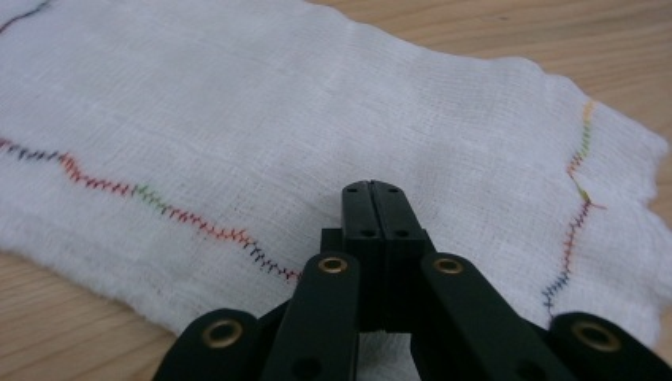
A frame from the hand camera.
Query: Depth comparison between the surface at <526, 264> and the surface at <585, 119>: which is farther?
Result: surface at <585, 119>
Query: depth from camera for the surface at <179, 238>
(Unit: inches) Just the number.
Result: 4.6
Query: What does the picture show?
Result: A black robot gripper is over a white cloth with multicoloured zigzag stitching, lying on a light wooden surface.
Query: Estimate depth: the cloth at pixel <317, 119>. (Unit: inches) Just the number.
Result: 5.6
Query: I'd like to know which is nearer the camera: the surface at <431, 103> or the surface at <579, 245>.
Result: surface at <579, 245>
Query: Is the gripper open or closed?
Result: closed
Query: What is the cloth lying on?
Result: The cloth is on a light wooden surface.
